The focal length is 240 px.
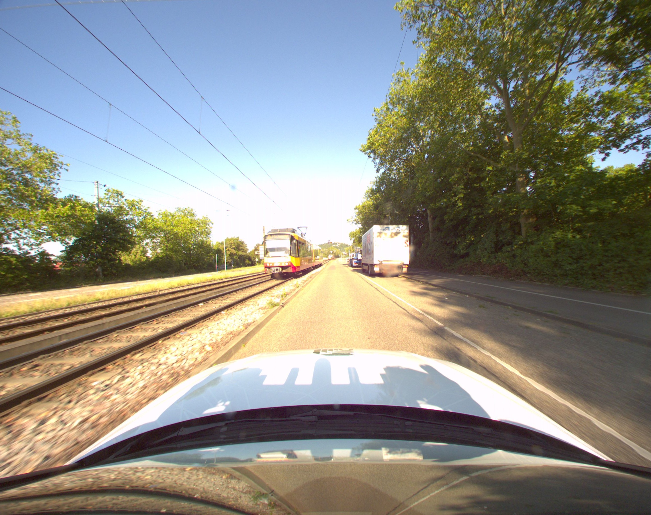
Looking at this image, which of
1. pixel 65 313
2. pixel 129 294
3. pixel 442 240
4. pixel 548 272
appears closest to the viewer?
pixel 65 313

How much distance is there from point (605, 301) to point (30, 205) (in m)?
33.8

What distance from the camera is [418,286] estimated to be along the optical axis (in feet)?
40.8

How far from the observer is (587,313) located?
5.73m

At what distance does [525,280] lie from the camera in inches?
446

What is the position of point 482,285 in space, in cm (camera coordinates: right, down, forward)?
(688, 130, 1097)

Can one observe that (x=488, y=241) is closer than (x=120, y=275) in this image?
Yes

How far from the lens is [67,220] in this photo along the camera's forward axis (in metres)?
21.4

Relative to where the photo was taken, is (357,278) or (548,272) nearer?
(548,272)

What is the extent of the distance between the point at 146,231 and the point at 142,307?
3910cm

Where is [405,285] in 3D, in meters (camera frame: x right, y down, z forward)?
(4.10, 1.54, 13.16)

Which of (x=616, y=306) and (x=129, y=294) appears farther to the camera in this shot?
(x=129, y=294)

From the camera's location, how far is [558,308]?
20.8 feet

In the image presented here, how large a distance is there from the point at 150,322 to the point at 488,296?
1043 cm

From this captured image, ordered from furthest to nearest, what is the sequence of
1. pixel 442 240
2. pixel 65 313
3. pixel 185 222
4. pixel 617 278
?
pixel 185 222
pixel 442 240
pixel 617 278
pixel 65 313

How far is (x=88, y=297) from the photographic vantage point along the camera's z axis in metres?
9.80

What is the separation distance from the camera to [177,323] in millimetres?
6018

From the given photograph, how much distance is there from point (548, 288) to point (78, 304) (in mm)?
17449

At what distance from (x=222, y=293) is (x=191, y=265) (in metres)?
47.8

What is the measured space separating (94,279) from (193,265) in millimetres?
25915

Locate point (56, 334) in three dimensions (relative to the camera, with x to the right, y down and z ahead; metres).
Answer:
(-5.48, 1.55, 4.88)

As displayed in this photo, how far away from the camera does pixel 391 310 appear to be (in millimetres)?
6843

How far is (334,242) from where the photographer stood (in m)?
64.7
